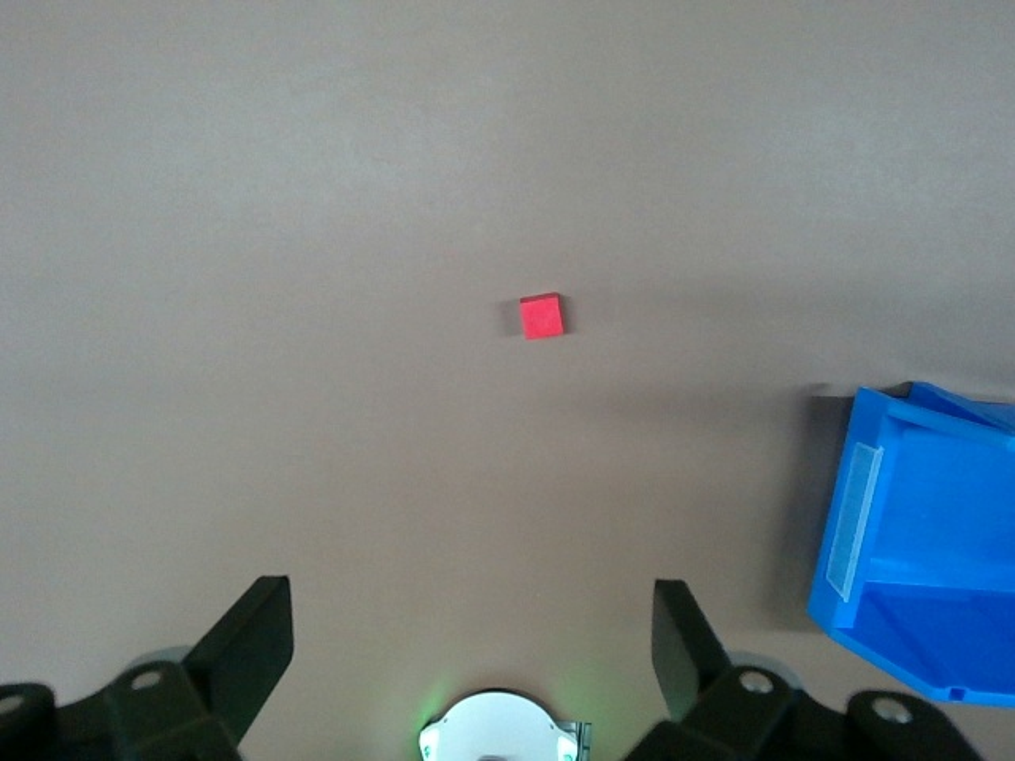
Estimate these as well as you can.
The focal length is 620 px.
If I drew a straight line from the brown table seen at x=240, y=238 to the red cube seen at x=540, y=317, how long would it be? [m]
~0.300 meters.
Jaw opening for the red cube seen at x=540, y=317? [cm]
~4.2 centimeters.
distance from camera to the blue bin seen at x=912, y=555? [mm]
~634 millimeters.
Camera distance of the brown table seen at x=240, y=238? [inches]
~23.2 inches.
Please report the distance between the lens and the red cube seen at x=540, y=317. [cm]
~57.0 centimeters.
